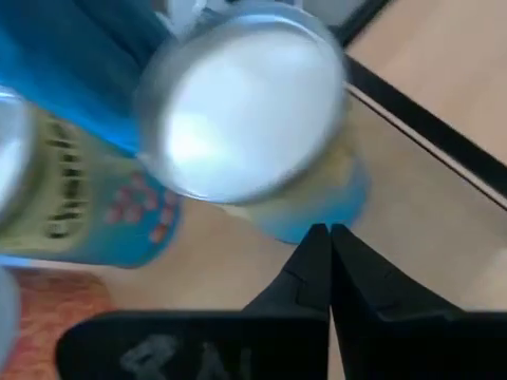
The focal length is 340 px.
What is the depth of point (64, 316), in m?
0.18
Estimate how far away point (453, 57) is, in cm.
34.6
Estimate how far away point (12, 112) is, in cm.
13.0
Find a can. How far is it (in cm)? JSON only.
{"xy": [60, 200], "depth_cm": 13.7}
